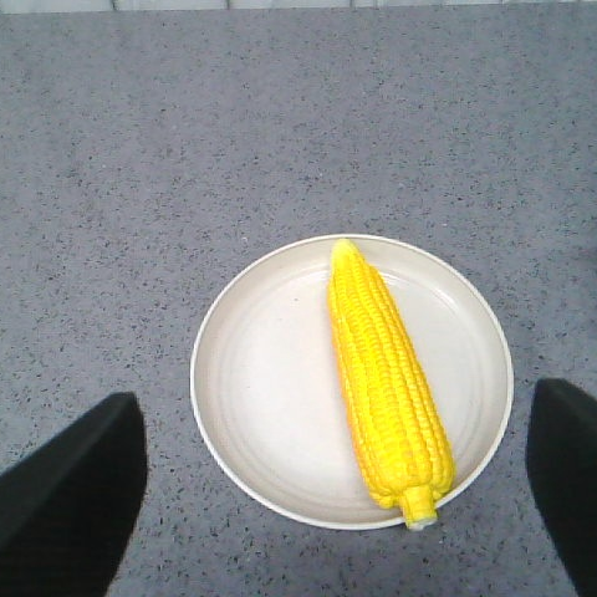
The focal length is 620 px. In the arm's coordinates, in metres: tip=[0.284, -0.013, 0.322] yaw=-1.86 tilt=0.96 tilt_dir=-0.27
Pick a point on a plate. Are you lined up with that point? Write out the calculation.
Plate: at (268, 404)
Going straight down, the gripper lands at: (336, 588)
Error right in the picture ~ -0.042 m
Error up in the picture ~ 0.099 m
Picture right, in the arm's axes = (cos(yaw), sin(yaw)) = (cos(-1.86), sin(-1.86)) = (-0.285, -0.958)
Picture up, in the arm's axes = (-sin(yaw), cos(yaw)) = (0.958, -0.285)
Move = error right * picture right + error up * picture up = -0.042 * (-0.285, -0.958) + 0.099 * (0.958, -0.285) = (0.107, 0.012) m
New position = tip + move = (0.284, -0.013) + (0.107, 0.012) = (0.391, -0.001) m
Distance to move = sqrt(0.107**2 + 0.012**2) = 0.108 m
Lined up (within 0.02 m)? 0.108 >= 0.02, so no
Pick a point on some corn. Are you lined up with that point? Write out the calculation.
Corn: at (403, 453)
Going straight down, the gripper lands at: (336, 588)
Error right in the picture ~ 0.034 m
Error up in the picture ~ 0.055 m
Picture right, in the arm's axes = (cos(yaw), sin(yaw)) = (cos(-1.86), sin(-1.86)) = (-0.285, -0.958)
Picture up, in the arm's axes = (-sin(yaw), cos(yaw)) = (0.958, -0.285)
Move = error right * picture right + error up * picture up = 0.034 * (-0.285, -0.958) + 0.055 * (0.958, -0.285) = (0.043, -0.048) m
New position = tip + move = (0.284, -0.013) + (0.043, -0.048) = (0.327, -0.061) m
Distance to move = sqrt(0.043**2 + (-0.048)**2) = 0.064 m
Lined up (within 0.02 m)? 0.064 >= 0.02, so no
